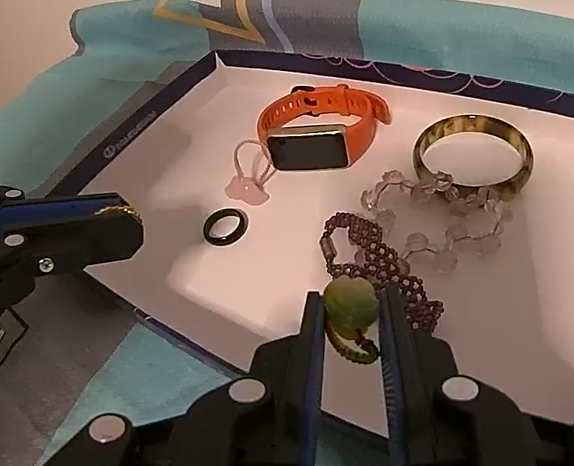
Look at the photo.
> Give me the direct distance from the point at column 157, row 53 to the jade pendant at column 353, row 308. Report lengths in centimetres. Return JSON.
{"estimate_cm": 40.2}
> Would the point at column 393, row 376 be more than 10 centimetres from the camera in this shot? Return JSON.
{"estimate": false}
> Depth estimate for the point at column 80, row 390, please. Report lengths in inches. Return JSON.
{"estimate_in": 7.3}
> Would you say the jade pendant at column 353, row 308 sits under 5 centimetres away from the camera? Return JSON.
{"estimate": false}
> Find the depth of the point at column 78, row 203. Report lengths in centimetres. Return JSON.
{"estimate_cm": 16.2}
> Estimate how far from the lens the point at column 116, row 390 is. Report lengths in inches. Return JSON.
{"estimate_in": 7.2}
